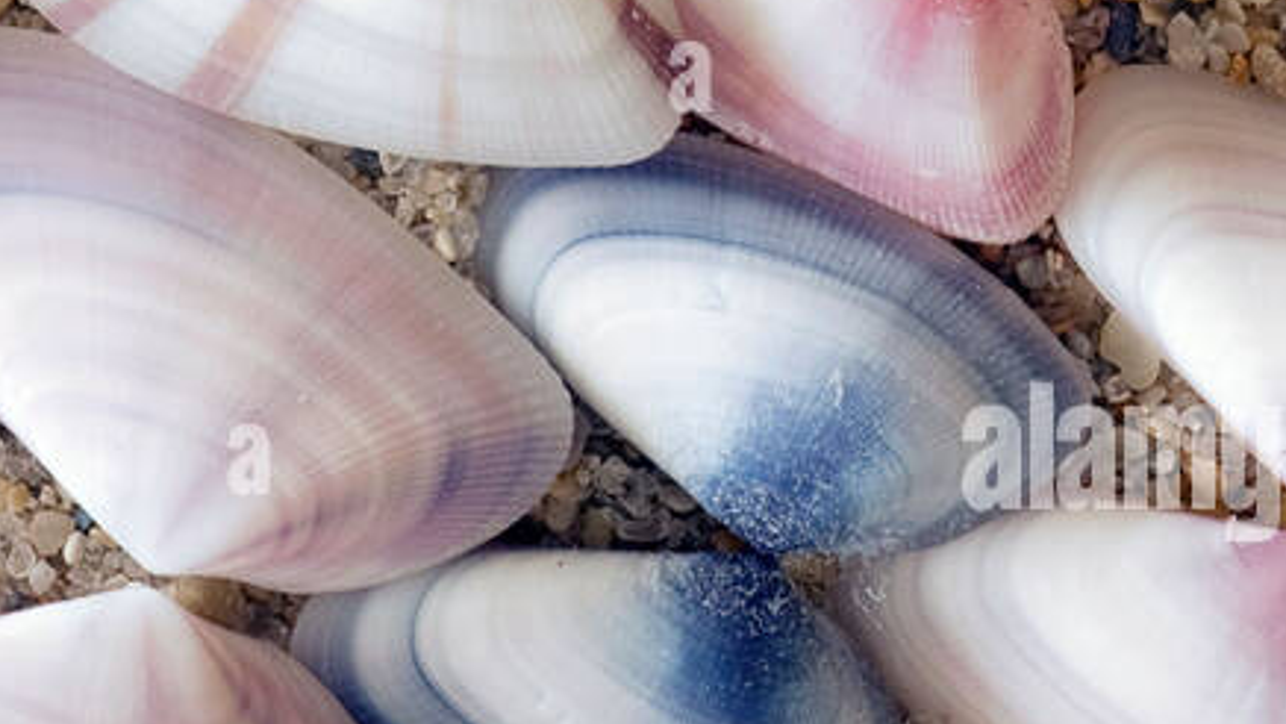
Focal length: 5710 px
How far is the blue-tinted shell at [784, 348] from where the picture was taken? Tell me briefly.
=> Maybe 0.193 meters.
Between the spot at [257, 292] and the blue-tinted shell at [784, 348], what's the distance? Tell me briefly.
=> About 0.018 meters.
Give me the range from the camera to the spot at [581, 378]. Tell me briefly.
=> Close to 0.195 meters.
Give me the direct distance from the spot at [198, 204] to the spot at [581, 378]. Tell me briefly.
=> About 0.014 meters.
